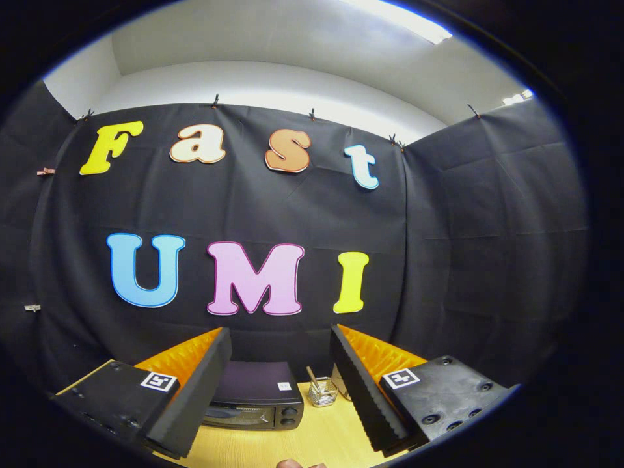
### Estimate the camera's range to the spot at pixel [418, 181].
Close to 0.951 m.

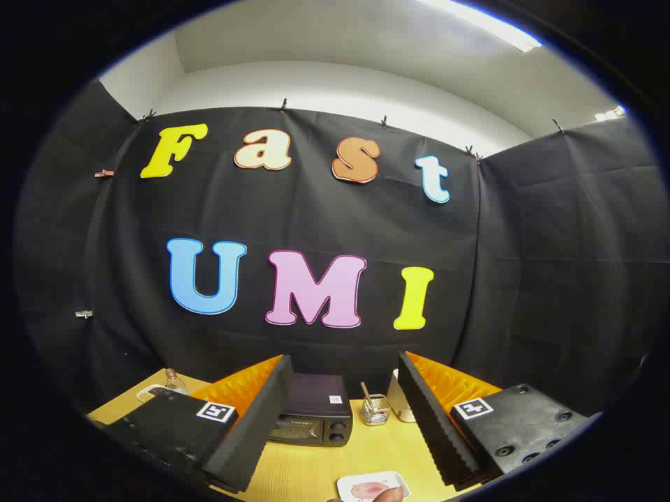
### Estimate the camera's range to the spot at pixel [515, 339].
Close to 0.588 m.

